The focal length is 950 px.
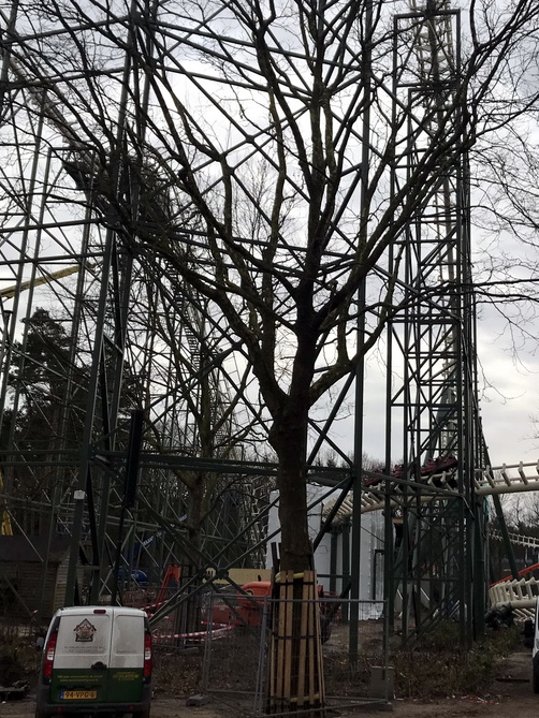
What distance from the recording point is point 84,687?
11.7 meters

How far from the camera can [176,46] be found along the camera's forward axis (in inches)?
645

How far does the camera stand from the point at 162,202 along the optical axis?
18.8 meters

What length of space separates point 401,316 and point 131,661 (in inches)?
511

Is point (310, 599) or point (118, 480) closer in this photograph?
point (310, 599)

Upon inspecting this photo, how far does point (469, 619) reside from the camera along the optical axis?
2313 cm

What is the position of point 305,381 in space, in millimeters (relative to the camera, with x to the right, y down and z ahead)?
(510, 315, 13397)

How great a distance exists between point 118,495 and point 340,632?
36.4ft

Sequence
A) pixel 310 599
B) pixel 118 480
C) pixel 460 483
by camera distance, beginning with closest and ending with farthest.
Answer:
1. pixel 310 599
2. pixel 118 480
3. pixel 460 483

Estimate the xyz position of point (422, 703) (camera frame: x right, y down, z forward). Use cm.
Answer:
(241, 541, 1502)

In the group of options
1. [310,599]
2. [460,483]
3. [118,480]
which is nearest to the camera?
[310,599]

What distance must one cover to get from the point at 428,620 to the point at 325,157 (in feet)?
46.7

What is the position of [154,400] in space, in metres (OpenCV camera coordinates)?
(-2.88, 1.04, 24.06)

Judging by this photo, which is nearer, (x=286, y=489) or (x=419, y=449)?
(x=286, y=489)

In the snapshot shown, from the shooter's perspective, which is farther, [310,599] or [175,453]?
[175,453]

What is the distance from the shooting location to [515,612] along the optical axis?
3493 centimetres

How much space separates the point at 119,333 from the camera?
16.3 m

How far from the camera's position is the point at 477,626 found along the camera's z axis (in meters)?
23.6

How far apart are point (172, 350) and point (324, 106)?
33.1 feet

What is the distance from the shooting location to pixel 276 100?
1436 centimetres

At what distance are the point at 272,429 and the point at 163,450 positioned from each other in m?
9.03

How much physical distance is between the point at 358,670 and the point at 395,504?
8.65 metres

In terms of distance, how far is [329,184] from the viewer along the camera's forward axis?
13302 millimetres
